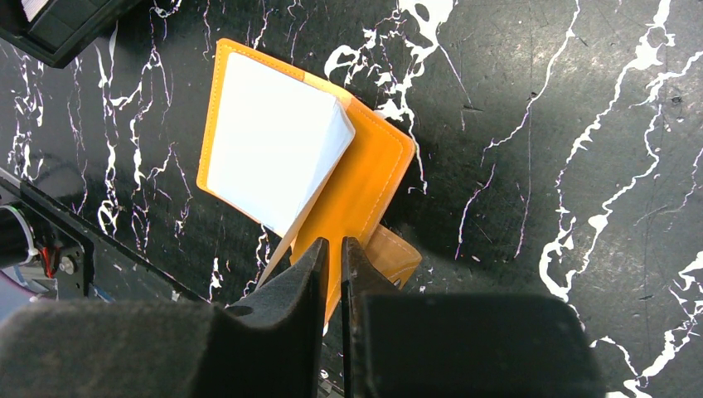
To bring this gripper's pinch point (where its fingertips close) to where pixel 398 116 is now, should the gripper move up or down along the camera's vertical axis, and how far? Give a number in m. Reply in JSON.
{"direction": "up", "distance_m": 0.063}

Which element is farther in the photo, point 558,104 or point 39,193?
point 39,193

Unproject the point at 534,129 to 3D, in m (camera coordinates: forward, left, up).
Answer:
(0.162, -0.083, 0.033)

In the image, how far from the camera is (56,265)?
1.257 feet

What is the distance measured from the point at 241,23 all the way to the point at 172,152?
110 millimetres

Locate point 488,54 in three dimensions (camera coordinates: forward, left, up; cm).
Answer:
(16.3, -6.2, 6.8)

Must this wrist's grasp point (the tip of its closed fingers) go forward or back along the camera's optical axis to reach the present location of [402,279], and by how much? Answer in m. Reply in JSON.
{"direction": "forward", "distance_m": 0.051}

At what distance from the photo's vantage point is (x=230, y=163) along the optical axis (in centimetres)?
23.5

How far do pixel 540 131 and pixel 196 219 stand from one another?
0.778 ft

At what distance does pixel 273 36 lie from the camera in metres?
0.209

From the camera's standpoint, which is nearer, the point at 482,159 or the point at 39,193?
the point at 482,159

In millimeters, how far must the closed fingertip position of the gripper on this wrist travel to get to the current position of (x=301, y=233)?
62

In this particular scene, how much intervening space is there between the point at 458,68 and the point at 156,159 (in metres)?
0.232

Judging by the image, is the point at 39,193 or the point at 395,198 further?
the point at 39,193

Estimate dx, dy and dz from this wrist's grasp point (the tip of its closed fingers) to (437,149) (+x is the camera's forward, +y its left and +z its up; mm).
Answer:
(34, -51, 45)

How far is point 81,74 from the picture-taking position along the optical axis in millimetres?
293

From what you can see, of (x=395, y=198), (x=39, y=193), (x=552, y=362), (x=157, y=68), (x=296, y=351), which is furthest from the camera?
(x=39, y=193)

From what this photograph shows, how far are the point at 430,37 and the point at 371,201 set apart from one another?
84mm

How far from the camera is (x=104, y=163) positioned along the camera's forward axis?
30.8cm

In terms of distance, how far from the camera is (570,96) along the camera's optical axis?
15.4cm

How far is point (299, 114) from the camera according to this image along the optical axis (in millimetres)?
202

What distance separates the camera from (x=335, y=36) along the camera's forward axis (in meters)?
0.193

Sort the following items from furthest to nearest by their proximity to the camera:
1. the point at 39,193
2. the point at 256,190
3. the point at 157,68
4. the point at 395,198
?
the point at 39,193
the point at 157,68
the point at 256,190
the point at 395,198

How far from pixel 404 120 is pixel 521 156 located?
0.195 ft

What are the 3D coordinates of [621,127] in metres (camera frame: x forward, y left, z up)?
(0.148, -0.112, 0.031)

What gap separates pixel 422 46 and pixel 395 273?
0.116 m

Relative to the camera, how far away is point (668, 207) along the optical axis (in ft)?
0.485
